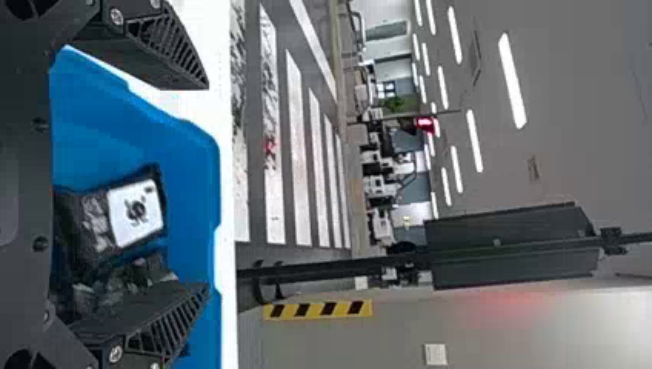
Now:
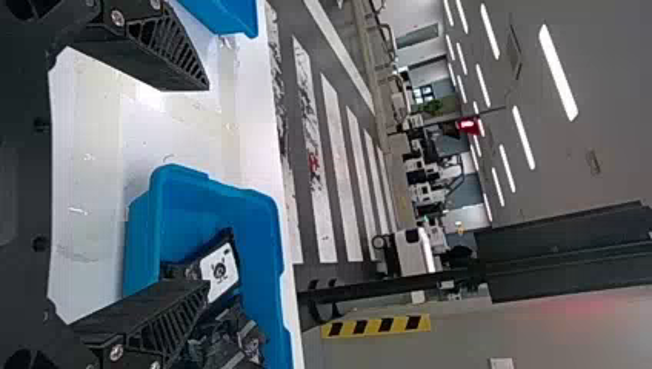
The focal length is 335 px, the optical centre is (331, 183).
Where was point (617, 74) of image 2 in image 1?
[562, 89]
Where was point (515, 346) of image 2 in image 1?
[449, 334]
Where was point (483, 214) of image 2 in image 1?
[430, 212]
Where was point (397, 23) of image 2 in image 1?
[367, 15]
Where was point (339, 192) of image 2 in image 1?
[293, 175]
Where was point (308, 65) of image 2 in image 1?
[273, 38]
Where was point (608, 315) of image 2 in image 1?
[532, 307]
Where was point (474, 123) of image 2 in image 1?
[431, 122]
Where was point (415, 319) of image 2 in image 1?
[358, 304]
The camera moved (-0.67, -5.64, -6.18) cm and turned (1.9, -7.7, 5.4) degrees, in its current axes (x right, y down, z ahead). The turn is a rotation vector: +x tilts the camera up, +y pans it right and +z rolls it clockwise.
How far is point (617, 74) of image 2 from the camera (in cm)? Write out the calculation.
Match in image 1: (562, 89)
Lens distortion: small
With the camera's turn undone = (562, 89) rotated by (-1.9, 7.7, -5.4) degrees = (622, 66)
Parallax in y = 66 − 74 = -8 px, too small to triangulate
Depth by eye ≈ 290.6 cm
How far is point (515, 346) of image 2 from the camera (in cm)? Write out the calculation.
Match in image 1: (449, 334)
Lens distortion: small
With the camera's turn undone = (449, 334) rotated by (-1.9, 7.7, -5.4) degrees = (521, 343)
Parallax in x = 521 − 515 = 6 px, too small to triangulate
Depth by eye ≈ 200.8 cm
